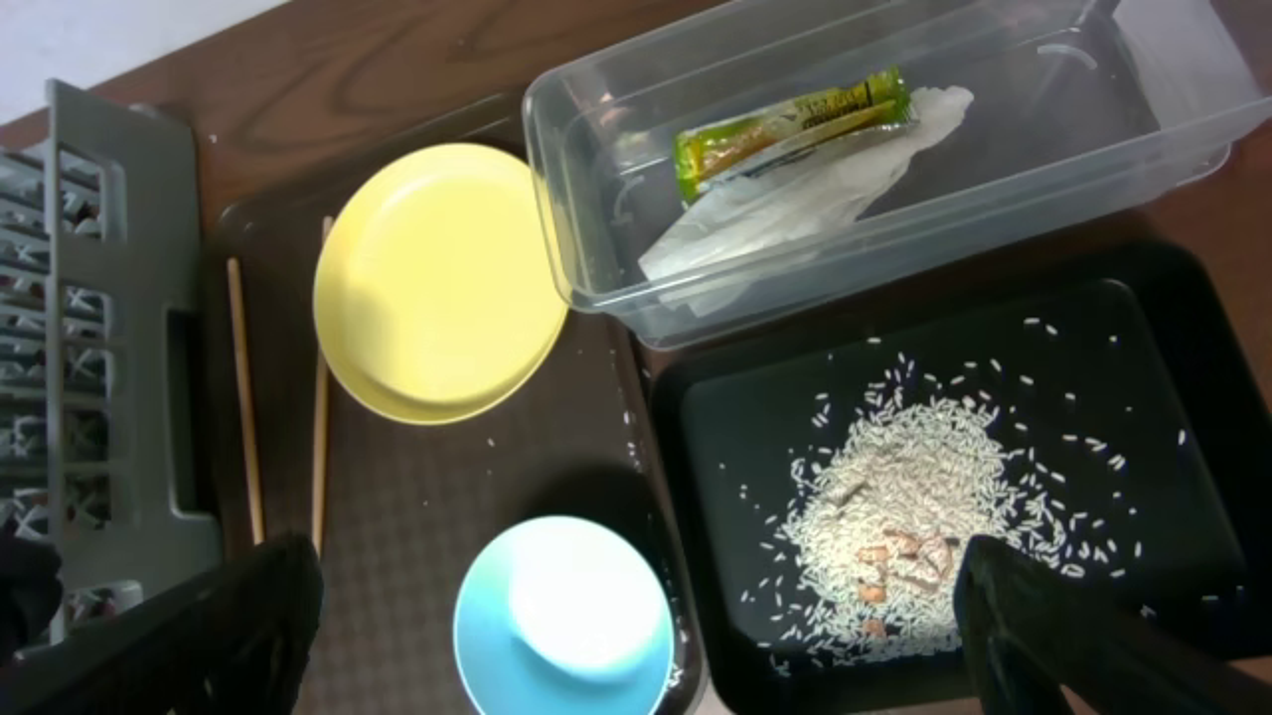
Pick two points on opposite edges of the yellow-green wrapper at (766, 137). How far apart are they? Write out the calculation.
Physical span ≈ 13.2 cm
Opposite edges: (677, 171), (904, 86)
Span in pixels = √((904 - 677)² + (171 - 86)²) = 242 px
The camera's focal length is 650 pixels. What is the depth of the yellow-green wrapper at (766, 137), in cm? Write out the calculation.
Distance = focal length · physical span / span in pixels = 650 · 13.2 / 242 = 35.5 cm
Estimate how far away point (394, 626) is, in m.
0.402
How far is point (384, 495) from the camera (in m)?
0.418
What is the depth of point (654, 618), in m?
0.357
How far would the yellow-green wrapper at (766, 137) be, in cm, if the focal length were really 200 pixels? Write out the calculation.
Distance = focal length · physical span / span in pixels = 200 · 13.2 / 242 = 10.9 cm
